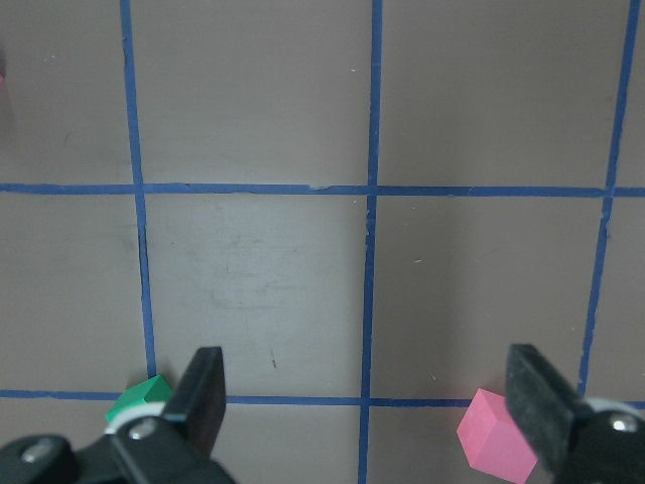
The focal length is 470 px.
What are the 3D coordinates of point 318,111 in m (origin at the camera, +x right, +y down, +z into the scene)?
(-0.011, -0.126, 0.460)

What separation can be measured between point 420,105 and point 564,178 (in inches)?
6.39

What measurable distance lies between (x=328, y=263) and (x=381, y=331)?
9.5 centimetres

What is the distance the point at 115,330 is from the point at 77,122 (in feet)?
0.724

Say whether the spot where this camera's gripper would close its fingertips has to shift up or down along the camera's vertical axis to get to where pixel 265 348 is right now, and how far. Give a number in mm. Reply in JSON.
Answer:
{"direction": "down", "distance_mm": 79}

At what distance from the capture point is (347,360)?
0.517 meters

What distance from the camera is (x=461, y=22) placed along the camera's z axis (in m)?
0.440

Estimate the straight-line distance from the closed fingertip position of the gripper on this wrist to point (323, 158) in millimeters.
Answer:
334

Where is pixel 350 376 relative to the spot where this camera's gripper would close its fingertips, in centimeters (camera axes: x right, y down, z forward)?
(1.0, 11.2, 36.1)

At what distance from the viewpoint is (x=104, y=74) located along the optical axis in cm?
45.6

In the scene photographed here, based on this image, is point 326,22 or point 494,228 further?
point 494,228

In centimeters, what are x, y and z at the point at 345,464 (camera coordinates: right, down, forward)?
(1.7, 25.9, 54.5)

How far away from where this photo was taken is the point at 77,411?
1.754ft

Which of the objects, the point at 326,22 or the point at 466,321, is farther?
the point at 466,321

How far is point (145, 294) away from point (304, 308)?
6.73 inches

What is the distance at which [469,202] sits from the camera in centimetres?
47.7

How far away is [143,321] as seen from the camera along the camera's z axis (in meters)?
0.511

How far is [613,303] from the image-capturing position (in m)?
0.497

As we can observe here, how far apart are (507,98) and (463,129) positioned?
0.165 ft

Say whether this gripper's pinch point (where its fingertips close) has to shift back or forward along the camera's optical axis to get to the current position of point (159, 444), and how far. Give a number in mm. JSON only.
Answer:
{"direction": "back", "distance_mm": 65}

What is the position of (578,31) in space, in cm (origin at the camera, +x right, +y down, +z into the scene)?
(23.2, -19.5, 43.9)

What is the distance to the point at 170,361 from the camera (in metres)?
0.520

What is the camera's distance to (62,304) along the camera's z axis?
50.8 centimetres

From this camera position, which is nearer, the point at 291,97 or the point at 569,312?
the point at 291,97

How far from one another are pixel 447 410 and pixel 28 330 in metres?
0.472
